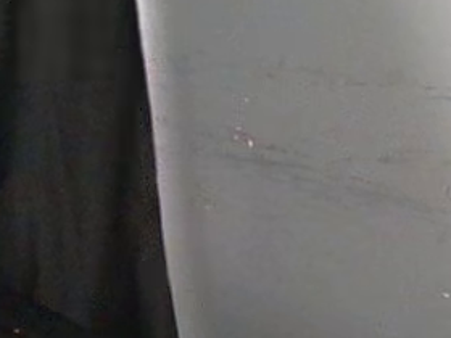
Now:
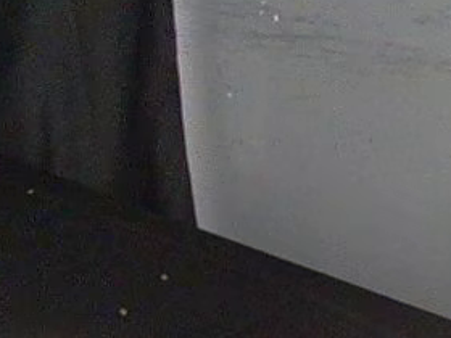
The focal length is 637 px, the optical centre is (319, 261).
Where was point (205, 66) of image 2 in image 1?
[184, 180]
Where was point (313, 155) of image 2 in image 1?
[287, 270]
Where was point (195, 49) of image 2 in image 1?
[175, 164]
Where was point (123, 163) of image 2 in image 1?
[106, 275]
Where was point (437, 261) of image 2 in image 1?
out of view
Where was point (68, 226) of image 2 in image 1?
out of view
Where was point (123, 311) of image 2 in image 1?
out of view
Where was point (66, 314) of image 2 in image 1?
out of view
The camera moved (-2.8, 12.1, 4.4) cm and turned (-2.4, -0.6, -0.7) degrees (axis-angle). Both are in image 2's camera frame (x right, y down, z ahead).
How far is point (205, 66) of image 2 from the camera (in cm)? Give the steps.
Match in image 1: (184, 180)
Lens distortion: small
Without the rotation = (184, 180) rotated by (2.4, 0.6, 0.7) degrees = (191, 151)
Disparity in y = 151 - 66 = 85 px
Pixels from centre = 151 - 261 = -110 px
Depth = (focal length · move down - pixels from centre · move ahead) / disparity = (637 · 12.1 - (-110) · 4.4) / 85 = (7707.7 - (-484)) / 85 = 8191.7 / 85 = 96.4 cm
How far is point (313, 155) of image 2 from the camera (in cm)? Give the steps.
Match in image 1: (287, 270)
Lens distortion: small
Without the rotation = (287, 270) rotated by (2.4, 0.6, 0.7) degrees = (294, 243)
Disparity in y = 243 - 155 = 88 px
Pixels from centre = 243 - 261 = -18 px
Depth = (focal length · move down - pixels from centre · move ahead) / disparity = (637 · 12.1 - (-18) · 4.4) / 88 = (7707.7 - (-79.2)) / 88 = 7786.9 / 88 = 88.5 cm
